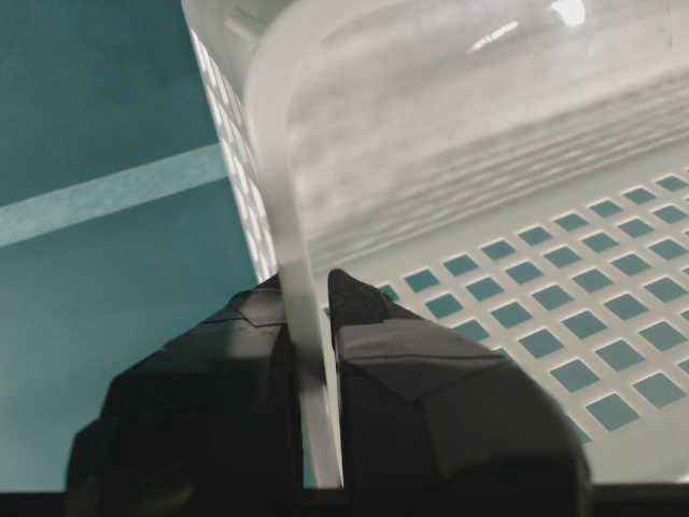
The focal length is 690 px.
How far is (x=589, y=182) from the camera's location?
284 mm

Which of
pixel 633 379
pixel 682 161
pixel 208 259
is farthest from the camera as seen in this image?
pixel 682 161

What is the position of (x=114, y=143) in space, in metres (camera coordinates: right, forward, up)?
(-0.066, 0.209, 0.034)

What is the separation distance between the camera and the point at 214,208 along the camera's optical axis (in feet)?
0.760

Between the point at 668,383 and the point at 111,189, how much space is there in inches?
7.24

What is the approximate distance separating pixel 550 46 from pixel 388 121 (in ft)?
0.217

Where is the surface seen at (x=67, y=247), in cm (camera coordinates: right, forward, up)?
(-8.4, 21.8, 0.2)

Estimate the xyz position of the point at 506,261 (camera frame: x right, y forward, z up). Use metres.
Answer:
(0.065, 0.256, -0.003)

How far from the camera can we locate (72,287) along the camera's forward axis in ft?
0.738

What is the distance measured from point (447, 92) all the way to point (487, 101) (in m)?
0.018

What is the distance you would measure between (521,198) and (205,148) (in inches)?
5.19

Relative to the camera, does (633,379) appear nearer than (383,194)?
Yes

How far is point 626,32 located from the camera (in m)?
0.254

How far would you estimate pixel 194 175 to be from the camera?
223mm

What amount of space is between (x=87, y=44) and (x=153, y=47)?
18mm

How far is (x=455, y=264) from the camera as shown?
0.257 metres

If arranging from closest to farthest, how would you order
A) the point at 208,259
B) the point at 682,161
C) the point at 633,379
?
1. the point at 633,379
2. the point at 208,259
3. the point at 682,161

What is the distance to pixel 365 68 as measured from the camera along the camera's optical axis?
219 millimetres

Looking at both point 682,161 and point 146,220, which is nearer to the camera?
point 146,220

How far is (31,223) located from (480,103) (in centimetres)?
15.6

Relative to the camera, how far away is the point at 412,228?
265mm

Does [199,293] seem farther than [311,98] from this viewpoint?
Yes

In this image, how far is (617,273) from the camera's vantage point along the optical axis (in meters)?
0.248
